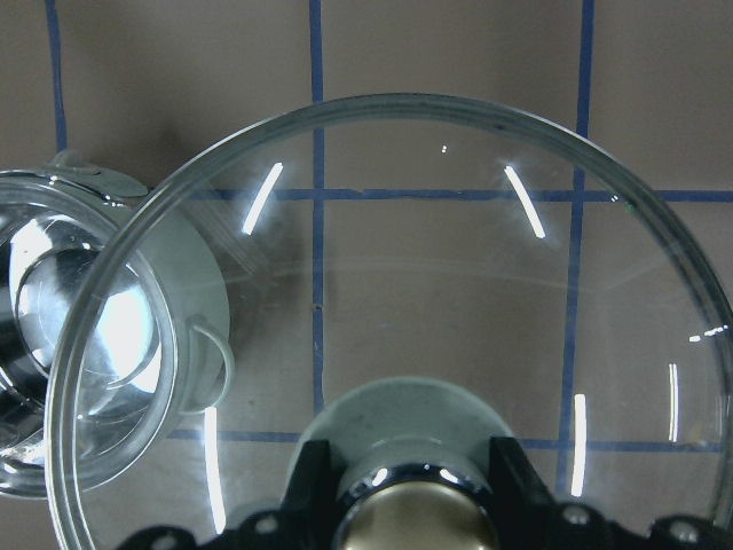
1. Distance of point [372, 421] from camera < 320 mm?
yes
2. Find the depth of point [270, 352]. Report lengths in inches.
The depth is 20.3 in.
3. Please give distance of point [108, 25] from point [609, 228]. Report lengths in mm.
The distance is about 489 mm.
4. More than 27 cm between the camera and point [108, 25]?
yes
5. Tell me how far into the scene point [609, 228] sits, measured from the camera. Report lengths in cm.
I'd say 48.2 cm.
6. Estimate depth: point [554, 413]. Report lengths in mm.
Looks like 509 mm.
